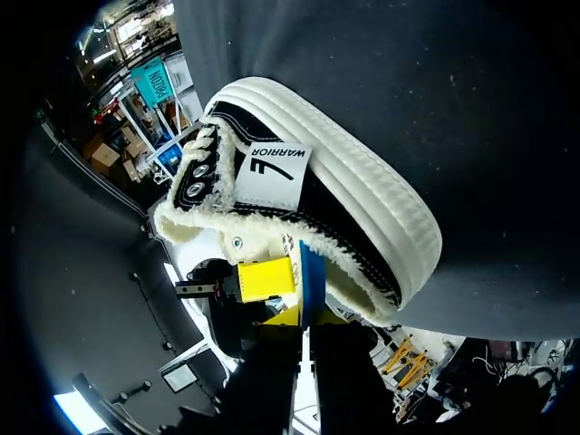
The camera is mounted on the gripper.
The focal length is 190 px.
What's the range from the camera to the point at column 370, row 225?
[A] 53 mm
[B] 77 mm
B
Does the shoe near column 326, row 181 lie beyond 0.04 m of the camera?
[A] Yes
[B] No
A
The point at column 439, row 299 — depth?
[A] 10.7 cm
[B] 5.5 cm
A
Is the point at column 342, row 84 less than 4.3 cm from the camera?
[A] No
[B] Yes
A
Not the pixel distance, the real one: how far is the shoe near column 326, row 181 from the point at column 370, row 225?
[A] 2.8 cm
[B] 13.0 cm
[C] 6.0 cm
A
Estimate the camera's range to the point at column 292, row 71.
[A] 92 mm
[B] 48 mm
A
